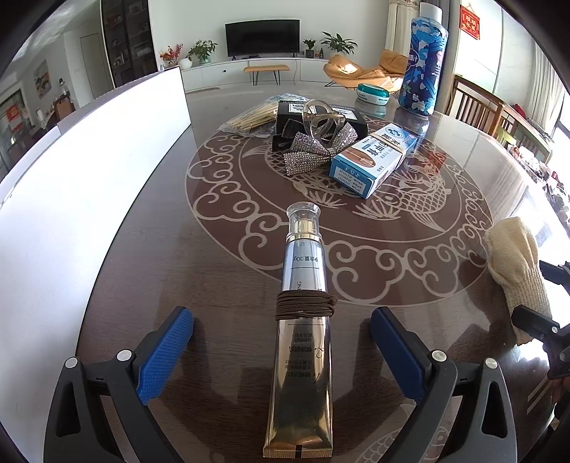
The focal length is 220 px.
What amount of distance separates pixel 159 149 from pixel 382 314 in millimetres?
270

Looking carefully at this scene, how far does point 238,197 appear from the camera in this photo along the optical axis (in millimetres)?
173

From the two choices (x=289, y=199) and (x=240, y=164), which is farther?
(x=240, y=164)

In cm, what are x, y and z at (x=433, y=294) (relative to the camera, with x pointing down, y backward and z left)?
(3.2, -12.0, -10.4)

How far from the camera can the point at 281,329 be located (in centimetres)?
9.6

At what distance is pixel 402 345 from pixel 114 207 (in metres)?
0.22

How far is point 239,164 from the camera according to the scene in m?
0.20

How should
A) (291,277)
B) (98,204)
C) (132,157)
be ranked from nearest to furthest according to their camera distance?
(291,277), (98,204), (132,157)

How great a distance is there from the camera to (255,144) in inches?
9.01

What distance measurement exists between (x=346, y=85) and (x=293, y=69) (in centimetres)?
104.3

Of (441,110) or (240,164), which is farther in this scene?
(441,110)

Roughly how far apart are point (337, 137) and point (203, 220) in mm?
141

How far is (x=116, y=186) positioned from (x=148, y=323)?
0.413ft

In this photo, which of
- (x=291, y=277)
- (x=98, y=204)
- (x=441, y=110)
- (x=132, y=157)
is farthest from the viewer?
(x=441, y=110)

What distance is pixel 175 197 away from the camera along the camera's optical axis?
0.18 meters

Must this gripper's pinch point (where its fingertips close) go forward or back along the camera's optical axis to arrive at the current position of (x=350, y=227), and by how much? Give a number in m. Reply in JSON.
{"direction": "forward", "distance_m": 0.023}

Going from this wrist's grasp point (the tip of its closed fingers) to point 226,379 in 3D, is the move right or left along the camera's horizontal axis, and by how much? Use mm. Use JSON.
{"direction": "left", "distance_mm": 27}

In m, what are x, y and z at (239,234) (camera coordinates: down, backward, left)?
(-0.009, -0.151, 0.028)

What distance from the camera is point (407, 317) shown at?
11.2 cm

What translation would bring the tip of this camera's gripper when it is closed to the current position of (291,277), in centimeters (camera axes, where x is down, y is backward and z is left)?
(-2.0, 2.6, -0.6)

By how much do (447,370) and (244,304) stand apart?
106 mm

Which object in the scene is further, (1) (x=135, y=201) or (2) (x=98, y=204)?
(1) (x=135, y=201)

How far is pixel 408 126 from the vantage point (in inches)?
11.53

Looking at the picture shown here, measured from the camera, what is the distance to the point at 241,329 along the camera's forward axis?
0.11 meters

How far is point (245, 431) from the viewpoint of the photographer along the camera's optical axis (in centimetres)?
7.9

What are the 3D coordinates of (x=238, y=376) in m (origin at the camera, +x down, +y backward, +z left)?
(0.067, -0.097, 0.021)

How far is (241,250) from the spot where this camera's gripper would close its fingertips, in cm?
4.3
